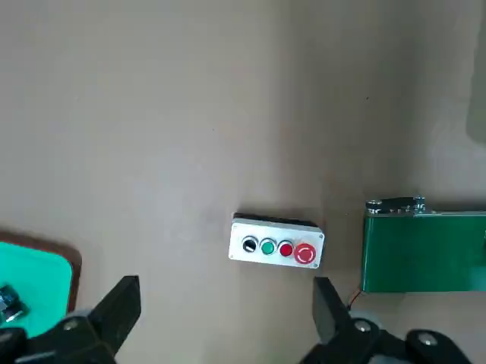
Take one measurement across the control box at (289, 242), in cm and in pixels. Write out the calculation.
Actual size ≈ 17.1 cm
Opposite edges: (231, 236), (324, 246)
Apparent size = √((324 - 231)² + (246 - 236)²) = 94 px
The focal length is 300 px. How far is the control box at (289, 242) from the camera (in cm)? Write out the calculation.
Depth = focal length · actual size / apparent size = 300 · 17.1 / 94 = 54.6 cm
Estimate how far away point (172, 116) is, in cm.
56.1
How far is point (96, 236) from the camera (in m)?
0.605
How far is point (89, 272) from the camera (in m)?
0.619
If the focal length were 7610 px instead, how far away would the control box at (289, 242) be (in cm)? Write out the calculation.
Depth = focal length · actual size / apparent size = 7610 · 17.1 / 94 = 1384.4 cm
